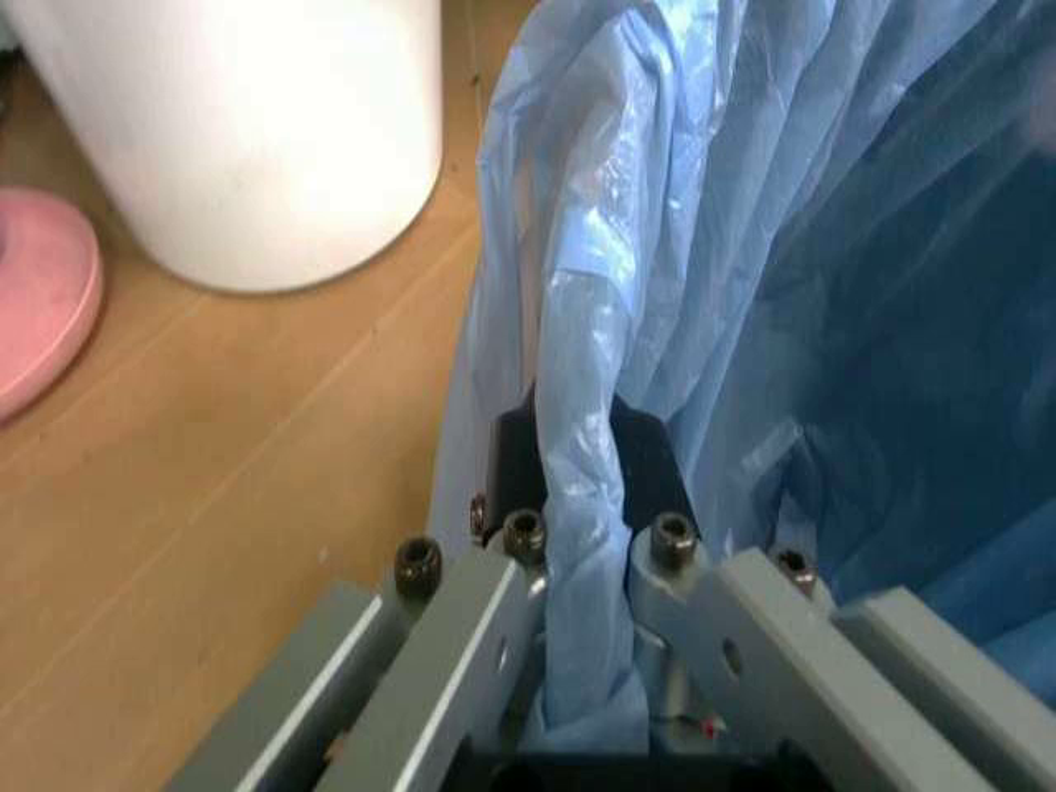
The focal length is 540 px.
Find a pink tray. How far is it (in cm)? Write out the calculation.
Position in the image: (50, 248)
Edge pixels: (51, 197), (51, 383)
Size in pixels = 383 - 197 = 186 px
True size ≈ 16.2 cm
Distance from the camera = focal length × true size / size in pixels = 540 × 16.2 / 186 = 47.0 cm
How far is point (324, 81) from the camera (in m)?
0.418
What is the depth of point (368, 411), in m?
0.482
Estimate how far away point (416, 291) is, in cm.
54.6
